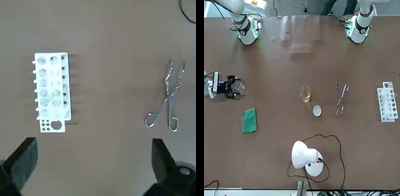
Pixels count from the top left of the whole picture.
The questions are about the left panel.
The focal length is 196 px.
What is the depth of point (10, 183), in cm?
8.1
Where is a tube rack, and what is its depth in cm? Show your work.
Location: (51, 93)
Edge pixels: (50, 53), (54, 132)
Size in pixels = √((54 - 50)² + (132 - 53)²) = 79 px
Physical size ≈ 22.0 cm
Depth = focal length × physical size / size in pixels = 196 × 22.0 / 79 = 54.6 cm
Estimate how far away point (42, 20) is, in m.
0.596
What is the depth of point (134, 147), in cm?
66.2
